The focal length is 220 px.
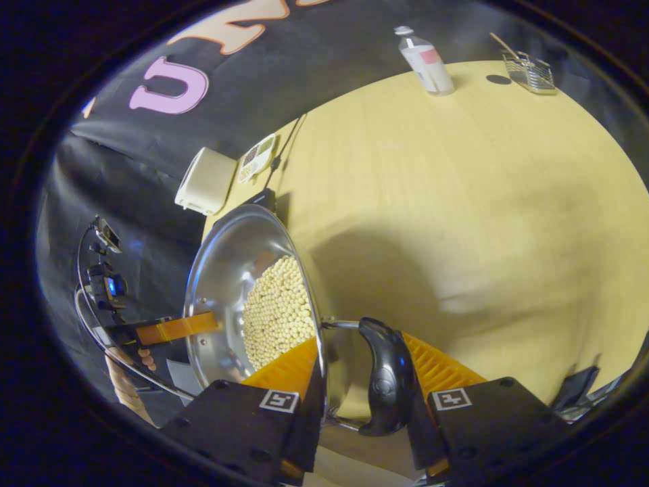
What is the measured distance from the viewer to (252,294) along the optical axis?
266 mm

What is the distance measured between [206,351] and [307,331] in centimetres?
19.1

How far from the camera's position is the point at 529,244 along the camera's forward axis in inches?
6.19

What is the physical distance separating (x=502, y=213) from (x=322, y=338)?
243 millimetres

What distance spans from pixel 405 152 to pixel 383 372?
0.328m

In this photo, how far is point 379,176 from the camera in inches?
12.27

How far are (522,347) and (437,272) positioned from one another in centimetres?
15.0

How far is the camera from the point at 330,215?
1.164 ft

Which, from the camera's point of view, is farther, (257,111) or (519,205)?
(257,111)

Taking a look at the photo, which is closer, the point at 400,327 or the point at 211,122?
the point at 400,327

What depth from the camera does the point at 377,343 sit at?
3.75 inches

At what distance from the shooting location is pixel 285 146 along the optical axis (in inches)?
20.65

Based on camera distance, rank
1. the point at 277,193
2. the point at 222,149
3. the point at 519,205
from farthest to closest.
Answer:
the point at 222,149
the point at 277,193
the point at 519,205

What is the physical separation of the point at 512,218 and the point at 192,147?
875mm

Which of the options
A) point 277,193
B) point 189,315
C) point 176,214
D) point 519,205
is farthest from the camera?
point 176,214

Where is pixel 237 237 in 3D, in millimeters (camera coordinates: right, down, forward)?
(-104, -9, 243)

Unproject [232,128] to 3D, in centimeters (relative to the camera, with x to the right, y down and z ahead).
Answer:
(-30.9, -40.6, 54.9)

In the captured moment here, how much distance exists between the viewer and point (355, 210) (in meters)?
0.324

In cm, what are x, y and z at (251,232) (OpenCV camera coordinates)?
(-8.2, -1.4, 23.2)

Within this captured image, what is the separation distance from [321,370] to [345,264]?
22.4 cm

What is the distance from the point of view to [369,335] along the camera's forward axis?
0.331 feet

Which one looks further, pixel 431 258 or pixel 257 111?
pixel 257 111

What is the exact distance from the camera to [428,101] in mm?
287
